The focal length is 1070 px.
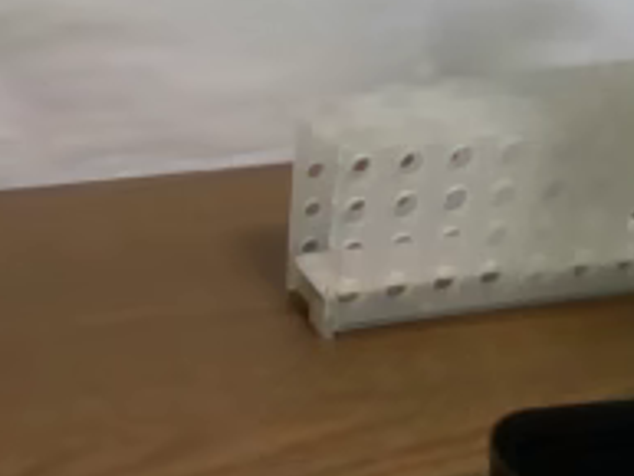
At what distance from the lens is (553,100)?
507 millimetres

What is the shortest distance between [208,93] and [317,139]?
0.591 feet

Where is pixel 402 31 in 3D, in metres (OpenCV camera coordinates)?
(0.044, -0.119, 0.658)

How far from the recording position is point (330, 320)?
490 millimetres

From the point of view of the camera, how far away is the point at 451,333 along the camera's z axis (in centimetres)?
50.0

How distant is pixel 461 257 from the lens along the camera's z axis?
0.502 m

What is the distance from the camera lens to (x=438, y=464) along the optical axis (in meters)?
0.412

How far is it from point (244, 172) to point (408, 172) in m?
0.192

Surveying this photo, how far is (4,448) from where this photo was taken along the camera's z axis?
395mm

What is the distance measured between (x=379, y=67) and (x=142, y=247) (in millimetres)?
193

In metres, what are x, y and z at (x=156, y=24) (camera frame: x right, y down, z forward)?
(-0.091, -0.120, 0.606)

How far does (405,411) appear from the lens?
0.441 meters

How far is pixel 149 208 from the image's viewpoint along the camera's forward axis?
0.597 m

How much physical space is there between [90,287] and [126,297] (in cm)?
2.0

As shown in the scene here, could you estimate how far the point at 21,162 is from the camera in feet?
2.013

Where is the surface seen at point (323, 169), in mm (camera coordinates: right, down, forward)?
(0, -29, 476)
